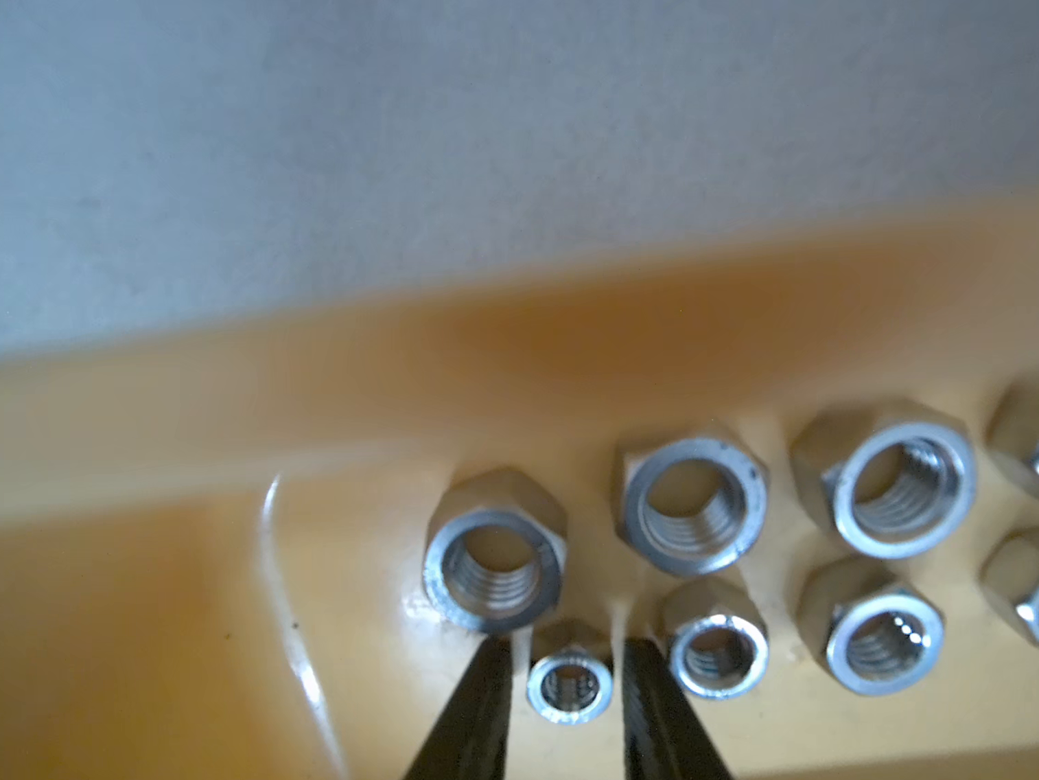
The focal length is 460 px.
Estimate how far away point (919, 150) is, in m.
0.08
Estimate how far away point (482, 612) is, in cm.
8.4
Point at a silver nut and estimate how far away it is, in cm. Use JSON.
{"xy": [893, 520], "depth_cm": 8.3}
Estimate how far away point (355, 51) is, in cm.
7.2
